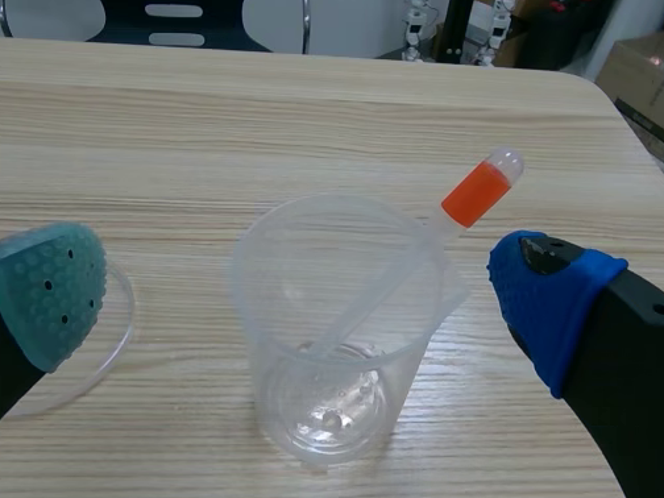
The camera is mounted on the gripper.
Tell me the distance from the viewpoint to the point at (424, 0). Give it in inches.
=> 63.5
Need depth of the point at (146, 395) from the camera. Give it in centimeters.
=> 24.3
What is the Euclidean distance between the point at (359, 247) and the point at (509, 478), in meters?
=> 0.126
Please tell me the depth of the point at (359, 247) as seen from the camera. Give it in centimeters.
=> 20.4
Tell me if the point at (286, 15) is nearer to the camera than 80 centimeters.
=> No
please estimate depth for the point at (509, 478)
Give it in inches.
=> 9.0
